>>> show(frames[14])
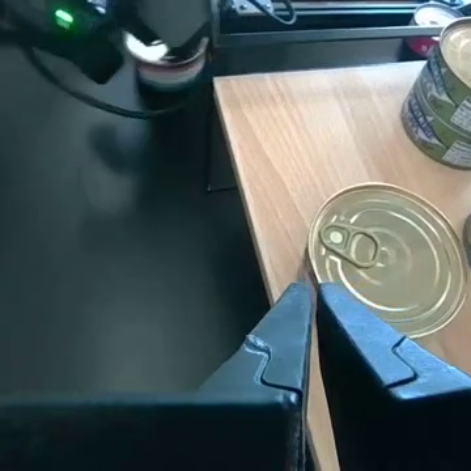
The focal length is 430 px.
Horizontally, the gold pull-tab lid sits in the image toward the right.
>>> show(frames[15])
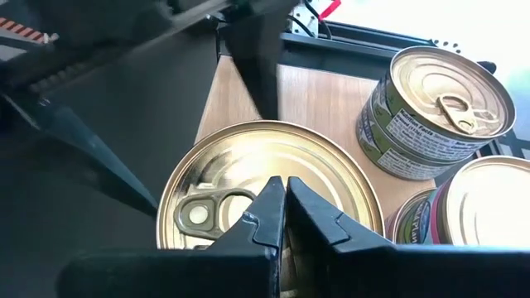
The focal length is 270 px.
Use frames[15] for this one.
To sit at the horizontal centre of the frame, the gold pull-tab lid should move left.
